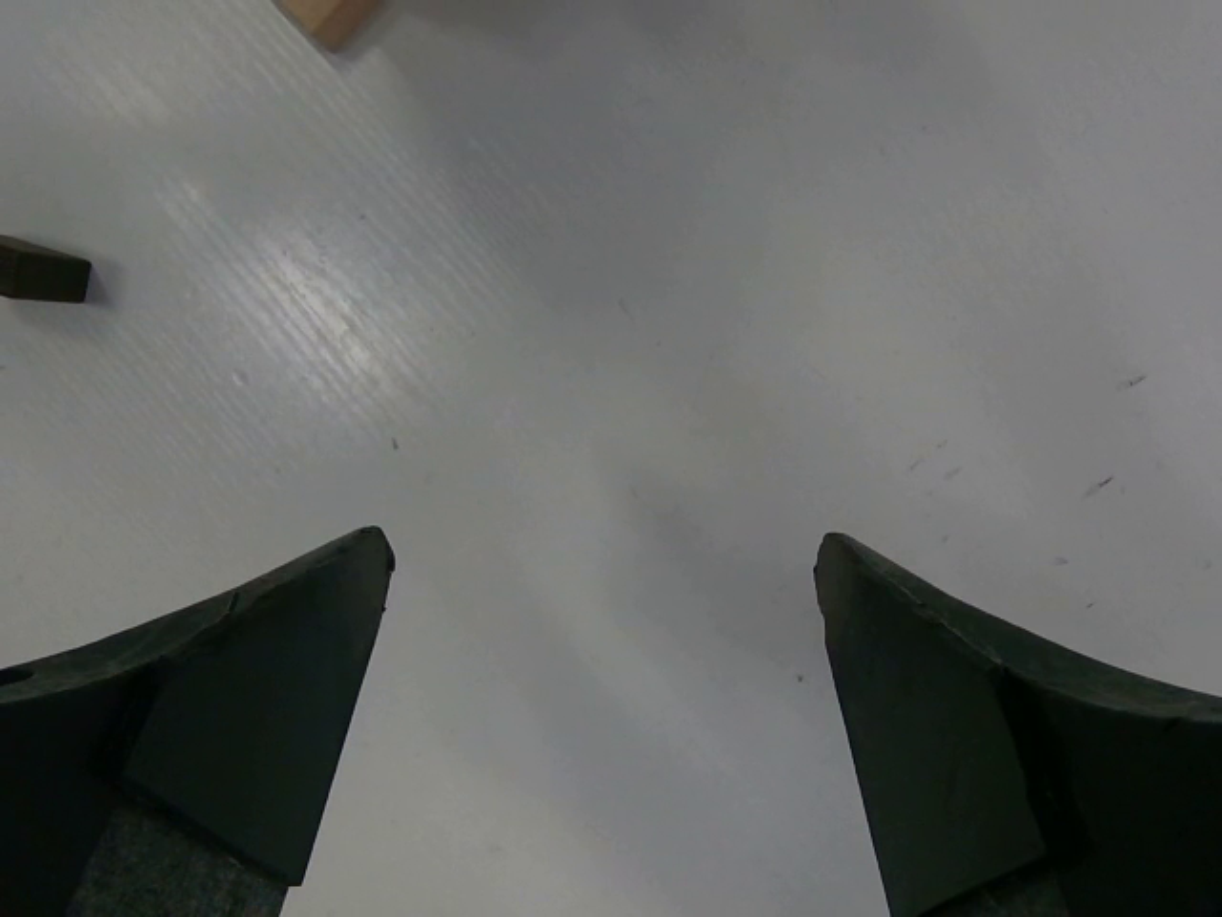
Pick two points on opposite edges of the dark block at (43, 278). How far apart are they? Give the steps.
Physical size: about 1.7 cm
Edge pixels: (41, 301), (46, 246)
Size in the image = sqrt((46 - 41)^2 + (301 - 246)^2) = 55 px
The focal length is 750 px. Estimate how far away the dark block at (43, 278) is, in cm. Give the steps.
Depth = focal length * physical size / size in the image = 750 * 1.7 / 55 = 23.2 cm
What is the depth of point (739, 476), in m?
0.256
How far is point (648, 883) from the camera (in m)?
0.279
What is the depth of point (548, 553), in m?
0.260
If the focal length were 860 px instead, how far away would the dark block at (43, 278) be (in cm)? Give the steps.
Depth = focal length * physical size / size in the image = 860 * 1.7 / 55 = 26.6 cm
